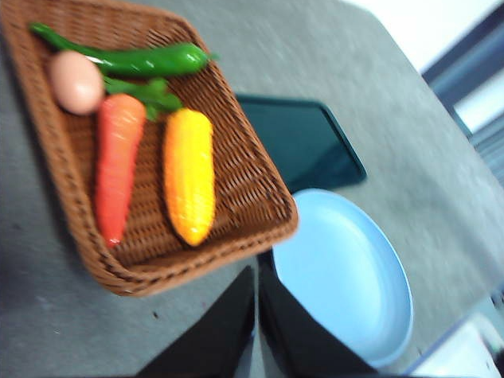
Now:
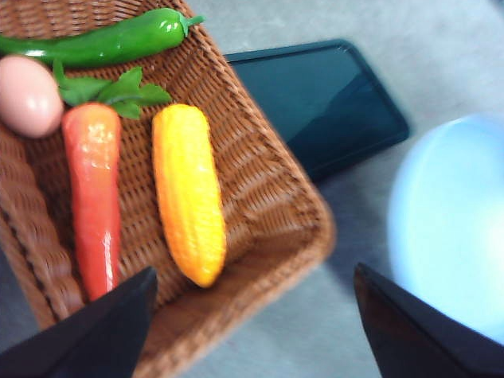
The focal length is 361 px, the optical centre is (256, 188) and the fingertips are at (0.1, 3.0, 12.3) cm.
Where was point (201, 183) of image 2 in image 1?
[201, 164]
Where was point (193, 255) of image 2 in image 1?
[189, 215]
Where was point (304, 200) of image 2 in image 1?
[281, 195]
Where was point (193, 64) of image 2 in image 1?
[205, 88]
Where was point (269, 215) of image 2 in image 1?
[250, 207]
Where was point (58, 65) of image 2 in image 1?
[101, 68]
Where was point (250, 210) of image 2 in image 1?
[235, 204]
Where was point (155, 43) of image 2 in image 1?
[178, 67]
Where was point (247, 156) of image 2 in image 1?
[238, 160]
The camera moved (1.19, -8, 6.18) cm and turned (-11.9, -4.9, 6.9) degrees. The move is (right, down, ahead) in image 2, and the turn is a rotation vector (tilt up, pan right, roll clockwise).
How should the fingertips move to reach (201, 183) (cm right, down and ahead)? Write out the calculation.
Same point in image 1: (201, 164)
Lens distortion: small
With the camera's turn undone = (201, 164) rotated by (11.9, 4.9, -6.9) degrees = (224, 92)
Parallax in y = 92 - 183 = -91 px
Pixels from centre = 92 - 188 = -96 px
Depth = (focal length × move down - pixels from centre × move ahead) / parallax = (361 × (-8) - (-96) × 6.18) / (-91) = (-2888 - (-593.28)) / (-91) = -2294.72 / (-91) = 25.2 cm
Right of the camera = (x - centre x) × depth / focal length = (201 - 256) × 25.2 / 361 = -3.8 cm
Down from the camera = (y - centre y) × depth / focal length = (183 - 188) × 25.2 / 361 = -0.3 cm
Offset = (right, down, depth) - fingertips = (-3.8, -0.3, 25.2) - (0.1, 3.0, 12.3) = (-3.9, -3.3, 12.9) cm
Would the fingertips close on that exact spot? no
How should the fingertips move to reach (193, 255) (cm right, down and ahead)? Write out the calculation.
Same point in image 1: (189, 215)
Lens distortion: small
With the camera's turn undone = (189, 215) rotated by (11.9, 4.9, -6.9) degrees = (220, 146)
Parallax in y = 146 - 255 = -109 px
Pixels from centre = 146 - 188 = -42 px
Depth = (focal length × move down - pixels from centre × move ahead) / parallax = (361 × (-8) - (-42) × 6.18) / (-109) = (-2888 - (-259.56)) / (-109) = -2628.44 / (-109) = 24.1 cm
Right of the camera = (x - centre x) × depth / focal length = (193 - 256) × 24.1 / 361 = -4.2 cm
Down from the camera = (y - centre y) × depth / focal length = (255 - 188) × 24.1 / 361 = 4.5 cm
Offset = (right, down, depth) - fingertips = (-4.2, 4.5, 24.1) - (0.1, 3.0, 12.3) = (-4.3, 1.5, 11.8) cm
Would the fingertips close on that exact spot? no
